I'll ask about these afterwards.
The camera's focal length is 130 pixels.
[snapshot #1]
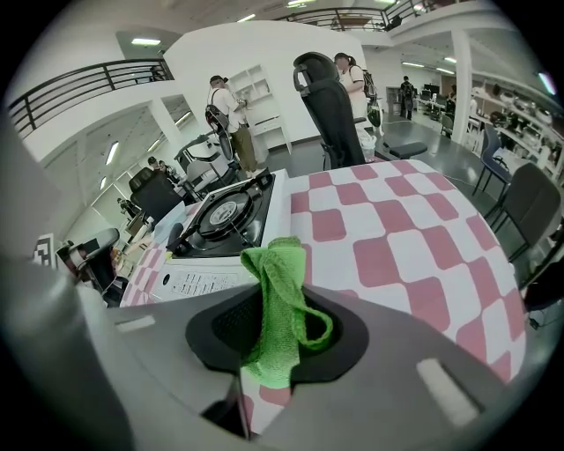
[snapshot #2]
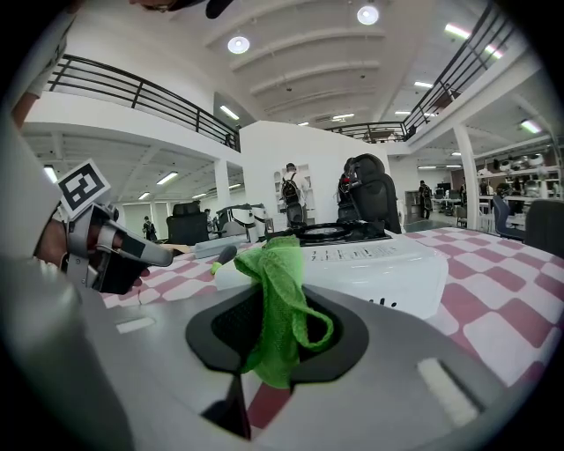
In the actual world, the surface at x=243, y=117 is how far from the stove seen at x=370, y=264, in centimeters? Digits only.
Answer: 656.4
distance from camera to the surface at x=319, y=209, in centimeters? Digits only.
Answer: 318.4
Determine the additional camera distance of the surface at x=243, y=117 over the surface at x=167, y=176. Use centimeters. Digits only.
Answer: 163.8
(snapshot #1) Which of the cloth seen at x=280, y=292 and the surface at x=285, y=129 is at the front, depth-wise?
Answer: cloth seen at x=280, y=292
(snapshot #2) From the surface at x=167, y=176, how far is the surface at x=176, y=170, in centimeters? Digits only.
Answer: 48.3
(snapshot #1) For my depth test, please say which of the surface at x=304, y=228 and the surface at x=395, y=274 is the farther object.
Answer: surface at x=304, y=228
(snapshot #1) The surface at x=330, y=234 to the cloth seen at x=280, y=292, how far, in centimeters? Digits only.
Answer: 19.1
